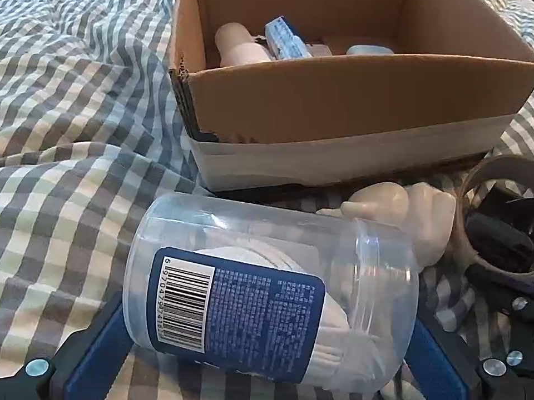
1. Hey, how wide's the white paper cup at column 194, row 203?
Not visible
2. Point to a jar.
column 271, row 293
